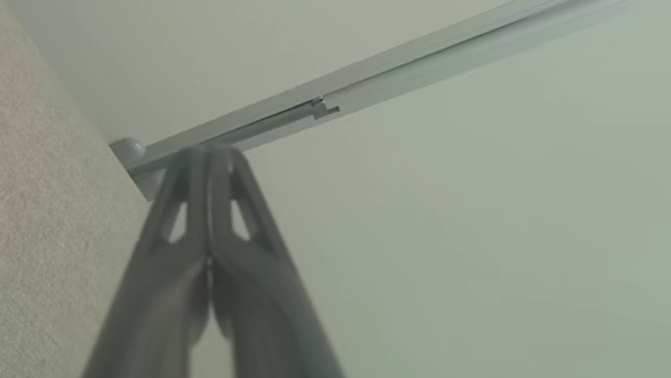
the point at [12, 356]/the point at [86, 208] farther from lens - The point at [86, 208]
measured distance the point at [28, 371] to the point at [86, 208] - 10.2cm
dist the point at [12, 356] to the point at [63, 165] - 11.0cm
camera-to-point at [11, 286] distance - 22.5cm
the point at [40, 248] camera distance - 25.1cm
the point at [63, 165] distance to camera - 29.6cm
